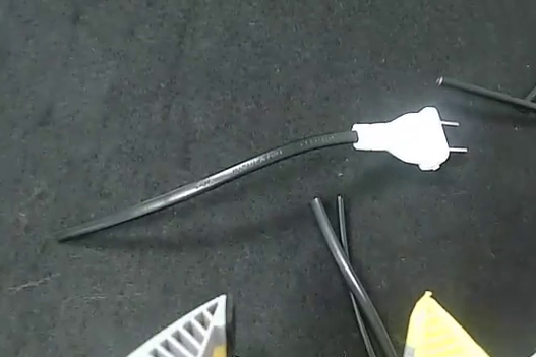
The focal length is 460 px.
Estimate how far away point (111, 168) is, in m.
0.194
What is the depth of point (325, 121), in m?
0.199
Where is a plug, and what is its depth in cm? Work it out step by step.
Position in the image: (414, 137)
Edge pixels: (402, 115), (414, 164)
Size in the image = sqrt((414 - 402)^2 + (164 - 115)^2) = 50 px
Physical size: about 2.0 cm
Depth = focal length * physical size / size in the image = 460 * 2.0 / 50 = 18.4 cm
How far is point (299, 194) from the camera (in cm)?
19.0
